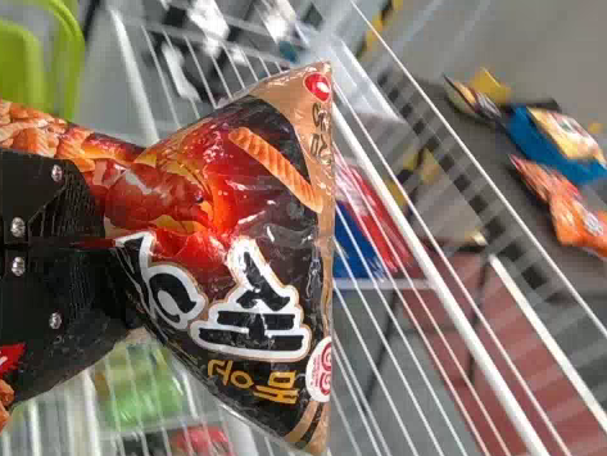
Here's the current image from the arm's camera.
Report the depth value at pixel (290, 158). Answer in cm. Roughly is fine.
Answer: 18 cm.
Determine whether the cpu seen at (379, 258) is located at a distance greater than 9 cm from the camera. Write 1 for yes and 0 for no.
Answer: No cpu in view.
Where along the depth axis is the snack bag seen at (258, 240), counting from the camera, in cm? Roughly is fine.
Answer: 16 cm.
